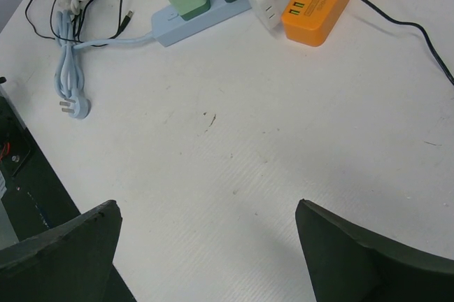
Consider two statements: the light blue socket block seen at (173, 29) is to the right of the orange power strip seen at (310, 15), and the light blue socket block seen at (173, 29) is to the left of the orange power strip seen at (310, 15). Which statement fails, the first claim or the second claim?
(a) the second claim
(b) the first claim
b

Suppose the light blue socket block seen at (173, 29) is to be moved into the orange power strip seen at (310, 15)'s column of the photo. Is the needed shift toward the right?
(a) yes
(b) no
a

